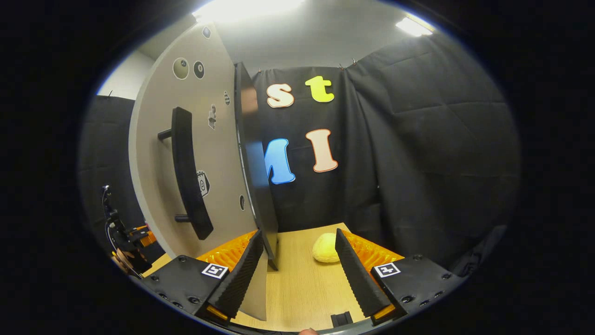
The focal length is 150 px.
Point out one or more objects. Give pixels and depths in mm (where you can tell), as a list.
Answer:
- open cabinet door (214, 153): 239 mm
- table (297, 288)

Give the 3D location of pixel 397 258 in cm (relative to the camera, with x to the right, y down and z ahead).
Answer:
(7.5, 7.5, 7.5)

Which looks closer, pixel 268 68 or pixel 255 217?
pixel 255 217

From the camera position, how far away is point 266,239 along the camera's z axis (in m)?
0.47

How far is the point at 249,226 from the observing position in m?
0.37

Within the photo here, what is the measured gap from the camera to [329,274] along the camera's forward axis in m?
0.46

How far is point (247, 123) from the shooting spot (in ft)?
1.46

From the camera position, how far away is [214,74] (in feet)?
0.70

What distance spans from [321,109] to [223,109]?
73.1cm

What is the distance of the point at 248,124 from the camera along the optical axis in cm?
47.4

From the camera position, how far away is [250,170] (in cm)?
43.0

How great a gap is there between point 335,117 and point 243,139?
686 millimetres

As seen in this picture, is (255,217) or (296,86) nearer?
(255,217)

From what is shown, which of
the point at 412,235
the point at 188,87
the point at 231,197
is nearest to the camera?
the point at 188,87

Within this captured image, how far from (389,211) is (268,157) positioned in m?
0.82

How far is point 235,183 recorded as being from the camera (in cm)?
33.5

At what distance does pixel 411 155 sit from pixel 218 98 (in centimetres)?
82.4

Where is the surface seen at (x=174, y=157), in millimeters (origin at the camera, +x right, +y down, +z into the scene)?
(-105, -12, 92)
